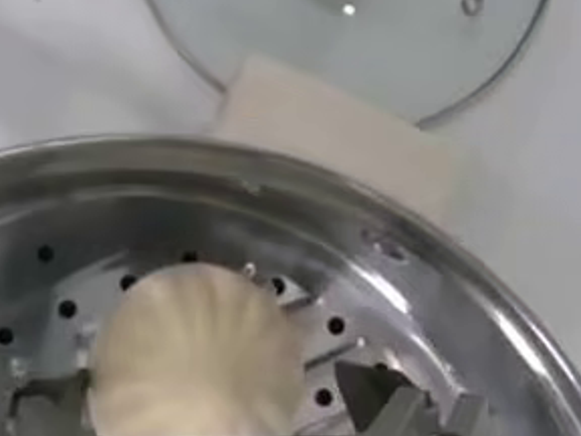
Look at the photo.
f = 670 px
[request] how far away is the baozi at pixel <192, 356> from the camera in this shot
(Unit: mm)
[reply] 228mm
[request] how far away is the surface at <192, 162> from the camera in this shot
(Unit: mm)
[reply] 239mm
[request] how far away is the surface at <575, 71> from the camera in this shot
(Unit: mm)
[reply] 473mm
